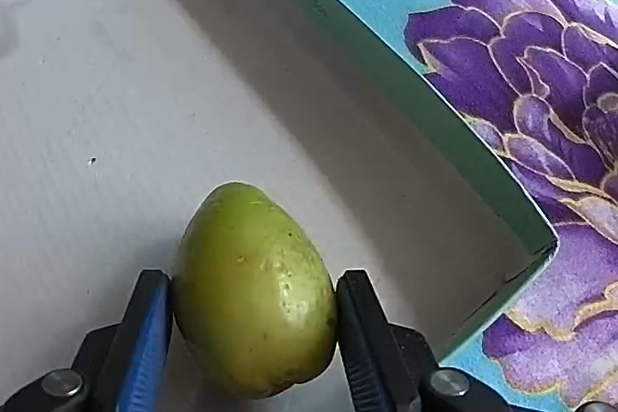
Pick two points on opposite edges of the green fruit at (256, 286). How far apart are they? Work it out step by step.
Actual size ≈ 3.6 cm
Edges: (179, 326), (319, 255)
Apparent size = √((319 − 179)² + (326 − 255)²) = 157 px
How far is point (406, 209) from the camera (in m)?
0.153
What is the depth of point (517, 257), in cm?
13.0
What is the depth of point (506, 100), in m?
0.168
